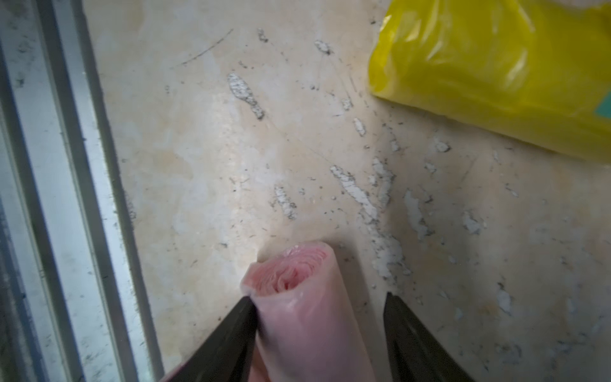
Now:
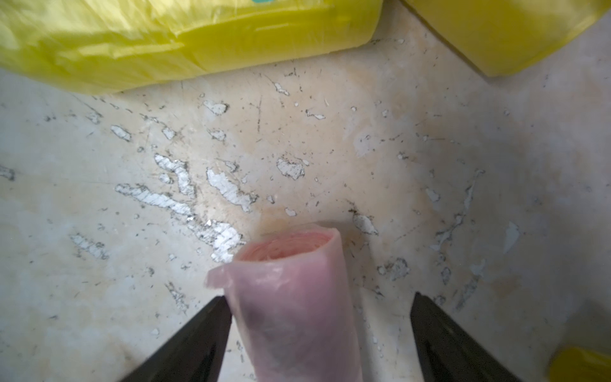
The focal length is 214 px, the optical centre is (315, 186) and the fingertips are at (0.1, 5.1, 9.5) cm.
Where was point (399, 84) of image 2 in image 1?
[589, 201]
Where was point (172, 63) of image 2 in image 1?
[469, 110]
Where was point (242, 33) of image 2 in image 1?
[556, 125]
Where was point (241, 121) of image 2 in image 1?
[453, 165]
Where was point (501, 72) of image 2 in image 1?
out of view
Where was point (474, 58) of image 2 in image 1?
out of view
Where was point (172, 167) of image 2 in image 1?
[382, 173]
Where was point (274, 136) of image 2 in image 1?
[472, 190]
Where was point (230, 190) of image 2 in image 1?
[415, 216]
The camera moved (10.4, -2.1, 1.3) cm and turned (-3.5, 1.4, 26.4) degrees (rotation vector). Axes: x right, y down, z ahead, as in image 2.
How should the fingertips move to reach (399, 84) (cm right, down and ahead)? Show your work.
In image 1: (589, 201)
Lens distortion: small
With the camera's turn undone = (589, 201) rotated by (3.5, -1.4, -26.4) degrees = (555, 68)
Shift in x = 555 − 399 = 156 px
Pixels from centre = 555 − 315 = 240 px
Depth = (focal length × move right − pixels from centre × move ahead) ÷ shift = (214 × 10.4 − 240 × 1.3) ÷ 156 = (2225.6 − 312) ÷ 156 = 1913.6 ÷ 156 = 12.3 cm
Right of the camera ≈ 4.8 cm
Down from the camera ≈ -5.4 cm
From the fingertips = (right, down, depth) − fingertips = (4.8, -5.4, 12.3) − (0.1, 5.1, 9.5) = (4.7, -10.5, 2.8) cm
Would closing now pinch that exact spot? no
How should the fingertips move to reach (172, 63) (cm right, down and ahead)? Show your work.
In image 1: (469, 110)
Lens distortion: small
With the camera's turn undone = (469, 110) rotated by (3.5, -1.4, -26.4) degrees = (413, 35)
Shift in x = 413 − 172 = 241 px
Pixels from centre = 413 − 315 = 98 px
Depth = (focal length × move right − pixels from centre × move ahead) ÷ shift = (214 × 10.4 − 98 × 1.3) ÷ 241 = (2225.6 − 127.4) ÷ 241 = 2098.2 ÷ 241 = 8.7 cm
Right of the camera ≈ -5.9 cm
Down from the camera ≈ -4.7 cm
From the fingertips = (right, down, depth) − fingertips = (-5.9, -4.7, 8.7) − (0.1, 5.1, 9.5) = (-6.0, -9.8, -0.8) cm
Would closing now pinch that exact spot? no
